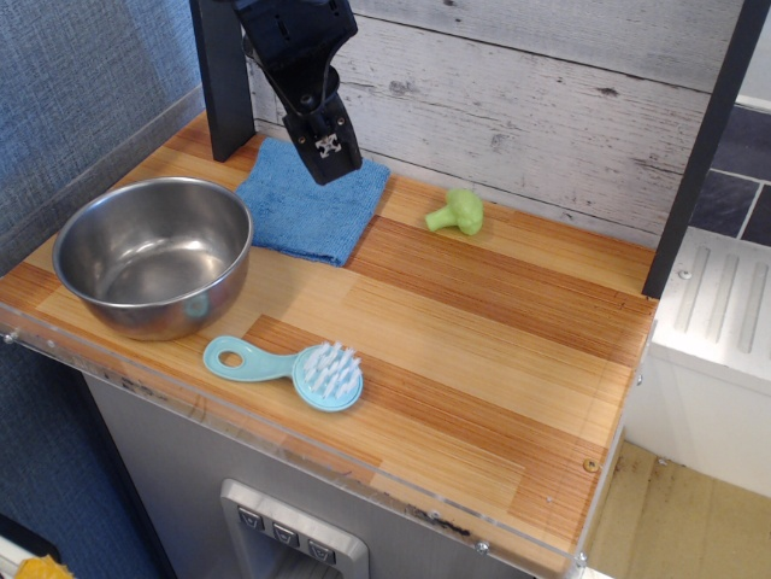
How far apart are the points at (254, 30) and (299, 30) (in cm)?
2.0
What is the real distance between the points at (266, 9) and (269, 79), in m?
0.08
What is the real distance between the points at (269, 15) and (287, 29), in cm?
1.1
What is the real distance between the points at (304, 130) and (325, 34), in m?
0.04
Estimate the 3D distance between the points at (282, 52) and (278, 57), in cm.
0.3
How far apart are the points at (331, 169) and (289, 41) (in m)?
0.07
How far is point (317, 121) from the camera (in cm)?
32.5
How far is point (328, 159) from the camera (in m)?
0.36
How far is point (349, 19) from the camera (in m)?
0.33
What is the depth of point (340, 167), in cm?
37.1
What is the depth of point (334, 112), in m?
0.33
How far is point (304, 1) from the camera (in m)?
0.32
